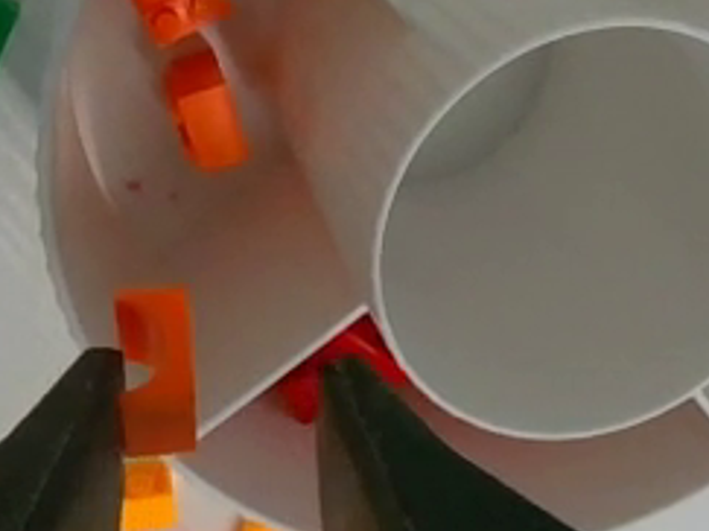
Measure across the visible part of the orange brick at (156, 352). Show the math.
True size ≈ 2.1 cm
Edges: (153, 291), (162, 457)
Size in the image = √((162 − 153)² + (457 − 291)²) = 166 px
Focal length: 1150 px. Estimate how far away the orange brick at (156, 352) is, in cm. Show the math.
Depth = focal length × true size ÷ size in the image = 1150 × 2.1 ÷ 166 = 14.5 cm
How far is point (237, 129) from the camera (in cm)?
21.4
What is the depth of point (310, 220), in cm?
21.0
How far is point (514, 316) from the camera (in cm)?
19.0
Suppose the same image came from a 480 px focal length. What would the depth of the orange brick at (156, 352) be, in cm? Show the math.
Depth = focal length × true size ÷ size in the image = 480 × 2.1 ÷ 166 = 6.1 cm
